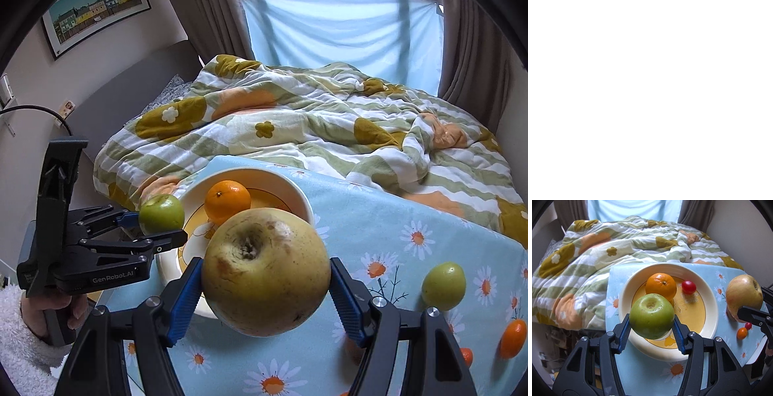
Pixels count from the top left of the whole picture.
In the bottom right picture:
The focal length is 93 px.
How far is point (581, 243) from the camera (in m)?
0.433
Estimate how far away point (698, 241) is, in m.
0.744
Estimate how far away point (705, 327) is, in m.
0.160
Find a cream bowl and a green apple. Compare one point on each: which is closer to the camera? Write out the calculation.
Cream bowl: at (711, 304), depth ≈ 17.6 cm
Green apple: at (651, 316), depth ≈ 8.3 cm
Compare the depths: 8.3 < 17.6
Closer to the camera: green apple
